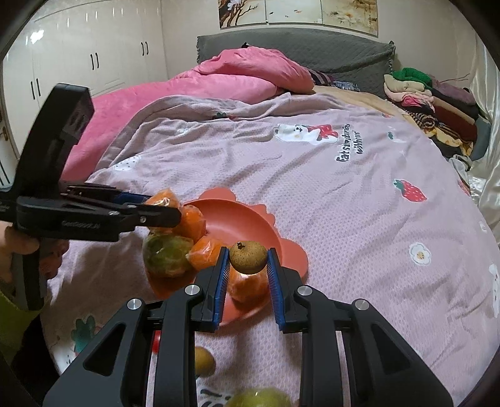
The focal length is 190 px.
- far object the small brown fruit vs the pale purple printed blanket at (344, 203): The pale purple printed blanket.
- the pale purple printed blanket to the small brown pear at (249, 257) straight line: 17.3 centimeters.
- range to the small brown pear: 11.0 centimeters.
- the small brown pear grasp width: 2.2 centimeters.
